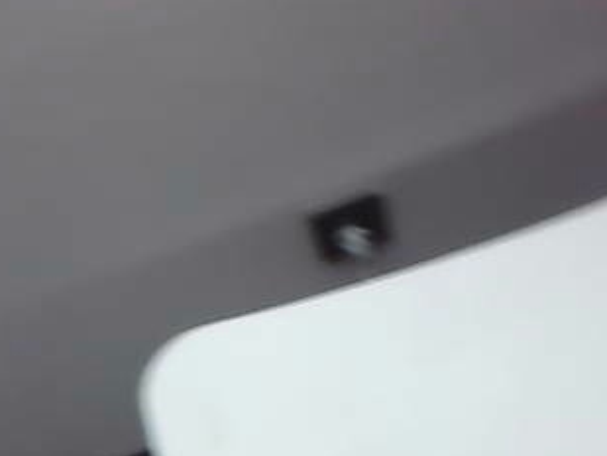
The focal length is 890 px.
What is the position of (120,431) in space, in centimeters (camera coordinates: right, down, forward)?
(-24.9, 27.7, 118.4)

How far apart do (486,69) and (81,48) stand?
0.400 meters

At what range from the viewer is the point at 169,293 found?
1.013m

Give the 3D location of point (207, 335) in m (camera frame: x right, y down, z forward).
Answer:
(-0.063, 0.070, 0.574)

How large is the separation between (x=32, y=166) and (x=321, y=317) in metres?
0.380

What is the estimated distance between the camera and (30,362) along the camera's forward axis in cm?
102.5

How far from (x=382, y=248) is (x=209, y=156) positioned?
277 mm

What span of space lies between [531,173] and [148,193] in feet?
1.462

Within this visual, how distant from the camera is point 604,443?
1.550 feet

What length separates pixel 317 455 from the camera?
50.0 cm

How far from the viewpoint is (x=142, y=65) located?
779mm

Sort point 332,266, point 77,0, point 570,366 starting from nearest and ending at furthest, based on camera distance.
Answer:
point 570,366, point 77,0, point 332,266

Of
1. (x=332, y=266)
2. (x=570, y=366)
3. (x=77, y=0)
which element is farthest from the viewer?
(x=332, y=266)

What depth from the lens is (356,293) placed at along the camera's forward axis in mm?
573

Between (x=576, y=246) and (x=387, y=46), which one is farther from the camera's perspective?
(x=387, y=46)

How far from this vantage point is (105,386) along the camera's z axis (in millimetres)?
1100

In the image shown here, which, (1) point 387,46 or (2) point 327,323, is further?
(1) point 387,46

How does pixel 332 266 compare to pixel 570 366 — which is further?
pixel 332 266

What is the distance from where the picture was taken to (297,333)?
1.842 ft

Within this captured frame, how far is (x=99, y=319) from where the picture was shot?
3.300ft

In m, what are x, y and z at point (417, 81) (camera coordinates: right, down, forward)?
(0.110, -0.141, 0.896)

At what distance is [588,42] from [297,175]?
315mm

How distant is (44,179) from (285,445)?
437mm
